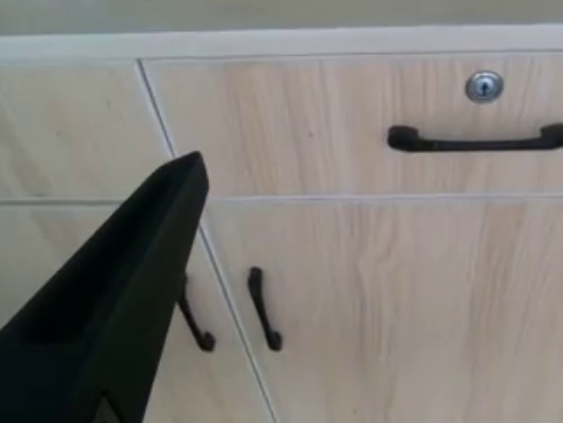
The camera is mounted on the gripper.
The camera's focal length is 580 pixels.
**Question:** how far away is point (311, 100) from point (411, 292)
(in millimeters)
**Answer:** 231 mm.

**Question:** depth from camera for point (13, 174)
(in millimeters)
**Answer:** 470 mm.

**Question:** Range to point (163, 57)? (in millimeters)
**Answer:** 371 mm.

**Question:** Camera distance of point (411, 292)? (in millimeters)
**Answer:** 522 mm.

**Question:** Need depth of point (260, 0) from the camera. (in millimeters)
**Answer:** 383 mm.

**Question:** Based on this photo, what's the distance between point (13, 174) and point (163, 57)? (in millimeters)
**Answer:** 174 mm.

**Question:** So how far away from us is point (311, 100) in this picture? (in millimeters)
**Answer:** 376 mm.

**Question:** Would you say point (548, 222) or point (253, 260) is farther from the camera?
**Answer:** Point (253, 260).

